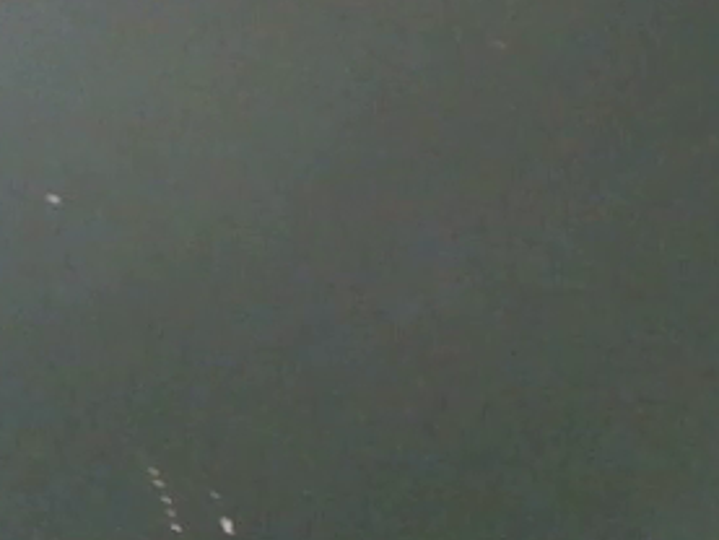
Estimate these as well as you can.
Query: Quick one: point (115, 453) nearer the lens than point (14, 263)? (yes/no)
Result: Yes.
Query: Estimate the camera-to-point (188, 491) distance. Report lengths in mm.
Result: 400
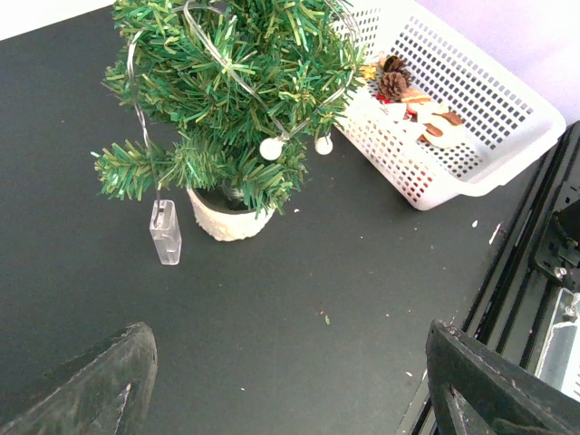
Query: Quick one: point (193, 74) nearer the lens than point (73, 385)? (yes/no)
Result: No.
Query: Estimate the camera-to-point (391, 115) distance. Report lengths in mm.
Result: 552
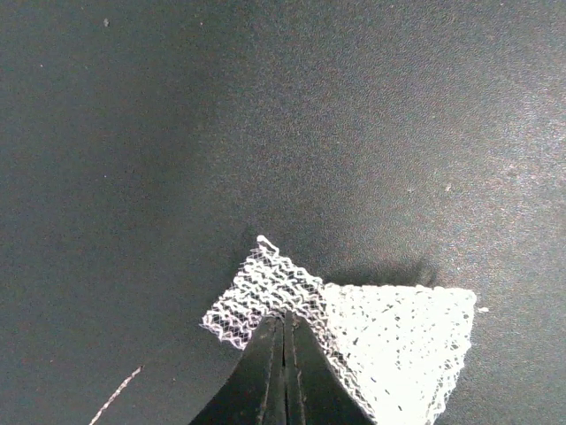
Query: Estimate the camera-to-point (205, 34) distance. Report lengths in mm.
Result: 87
